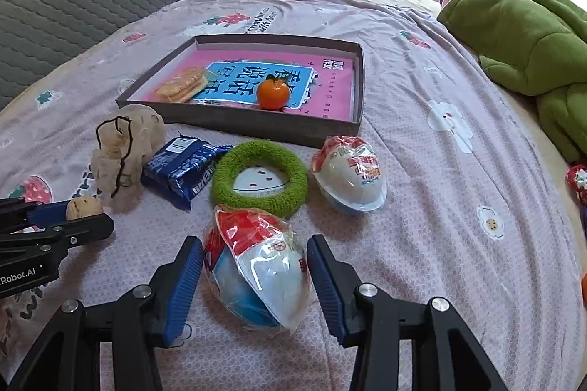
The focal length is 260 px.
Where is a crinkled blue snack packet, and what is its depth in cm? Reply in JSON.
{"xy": [180, 169], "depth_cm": 19.2}
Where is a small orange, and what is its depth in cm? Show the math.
Location: (273, 92)
Edges: (257, 88), (288, 99)
Size in the image = sqrt((288 - 257)**2 + (99 - 88)**2) = 33 px
Real size ~ 3.7 cm
Distance from the camera = focal length * real size / size in the image = 260 * 3.7 / 33 = 29.2 cm
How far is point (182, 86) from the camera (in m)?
0.297
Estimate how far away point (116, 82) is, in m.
0.389
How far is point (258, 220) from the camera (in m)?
0.122
